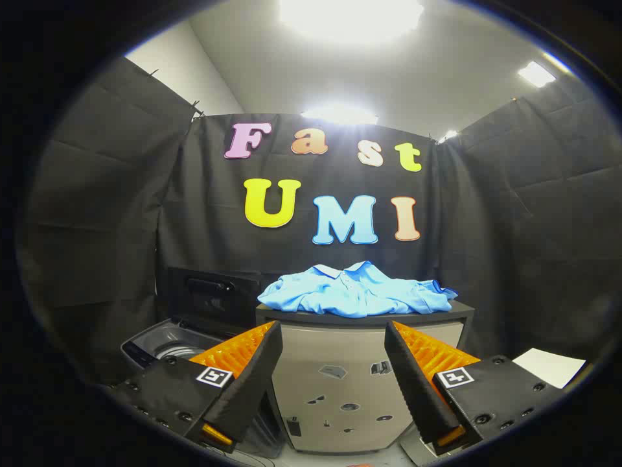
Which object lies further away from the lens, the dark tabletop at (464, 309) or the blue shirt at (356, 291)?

blue shirt

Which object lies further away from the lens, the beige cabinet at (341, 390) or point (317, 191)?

point (317, 191)

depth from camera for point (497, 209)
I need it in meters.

0.776

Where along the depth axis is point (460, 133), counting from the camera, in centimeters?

105.2

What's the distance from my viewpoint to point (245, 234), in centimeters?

113.9

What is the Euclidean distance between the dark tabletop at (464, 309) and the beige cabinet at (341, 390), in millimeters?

296

